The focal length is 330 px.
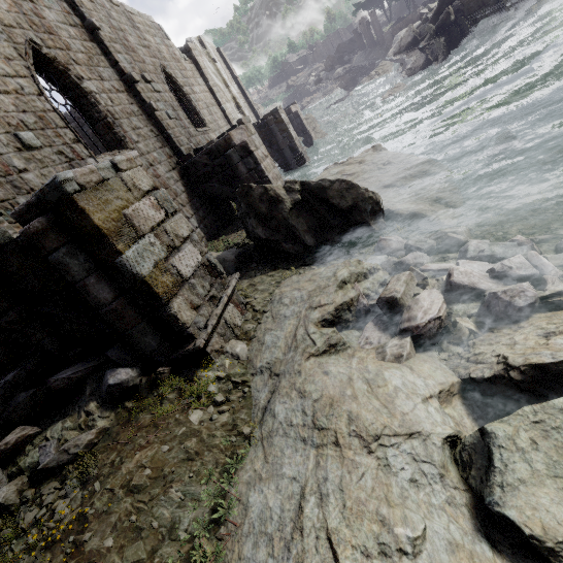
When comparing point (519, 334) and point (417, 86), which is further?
point (417, 86)

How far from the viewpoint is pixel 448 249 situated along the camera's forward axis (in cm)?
686

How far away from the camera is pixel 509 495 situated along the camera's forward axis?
2.46 meters

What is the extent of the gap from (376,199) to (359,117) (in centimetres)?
2411

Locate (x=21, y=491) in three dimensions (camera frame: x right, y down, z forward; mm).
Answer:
(-3274, 2644, 4178)

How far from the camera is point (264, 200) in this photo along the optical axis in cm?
871

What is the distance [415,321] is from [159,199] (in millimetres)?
4861

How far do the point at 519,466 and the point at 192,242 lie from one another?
5892 millimetres

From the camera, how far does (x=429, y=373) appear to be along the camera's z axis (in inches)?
165

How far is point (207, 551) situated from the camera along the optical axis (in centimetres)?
315

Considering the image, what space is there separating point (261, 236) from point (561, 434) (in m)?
7.16

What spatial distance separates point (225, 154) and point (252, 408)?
10.2 metres

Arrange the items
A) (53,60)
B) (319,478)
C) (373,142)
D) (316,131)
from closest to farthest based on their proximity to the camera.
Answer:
1. (319,478)
2. (53,60)
3. (373,142)
4. (316,131)

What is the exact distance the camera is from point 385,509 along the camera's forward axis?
2694mm

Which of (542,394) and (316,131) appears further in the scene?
(316,131)

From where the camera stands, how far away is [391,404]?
12.0ft

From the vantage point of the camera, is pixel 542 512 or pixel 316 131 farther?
pixel 316 131

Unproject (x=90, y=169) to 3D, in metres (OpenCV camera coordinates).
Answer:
(-2.78, -1.63, 4.93)

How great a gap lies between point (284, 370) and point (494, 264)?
12.9 ft

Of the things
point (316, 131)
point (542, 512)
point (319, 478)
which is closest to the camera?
point (542, 512)

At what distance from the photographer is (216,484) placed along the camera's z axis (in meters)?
3.83

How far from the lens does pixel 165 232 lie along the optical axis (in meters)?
5.99

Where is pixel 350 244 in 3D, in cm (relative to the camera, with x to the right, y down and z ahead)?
(181, -96, 866)
